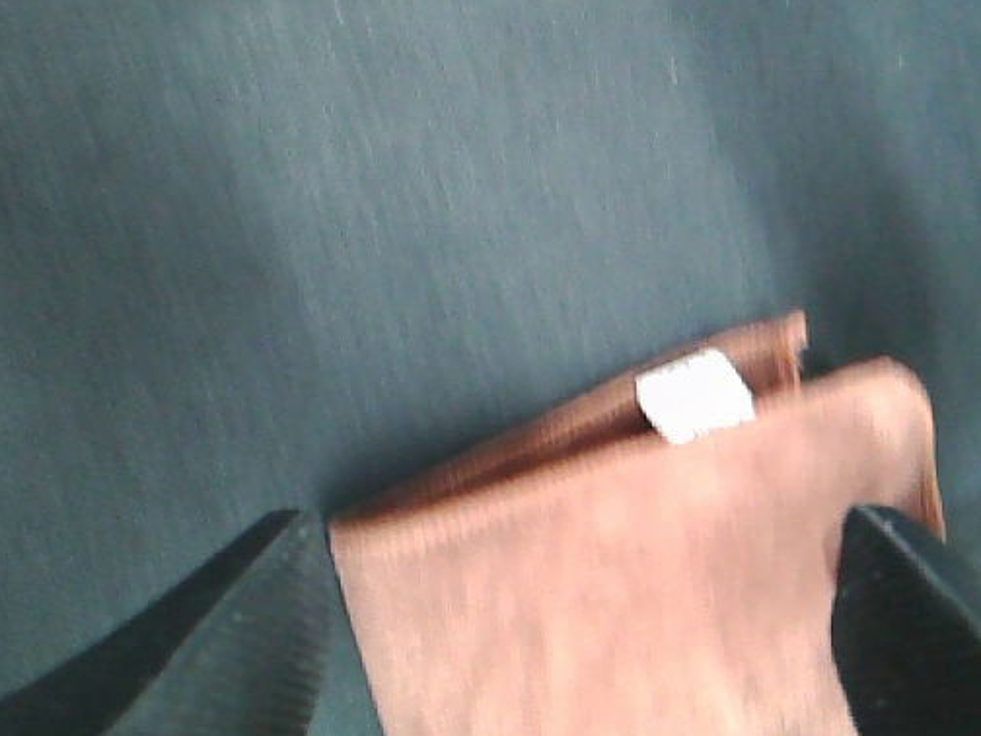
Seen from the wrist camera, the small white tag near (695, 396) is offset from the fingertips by 3.7 cm to the right.
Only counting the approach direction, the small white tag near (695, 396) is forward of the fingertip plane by 15.9 cm.
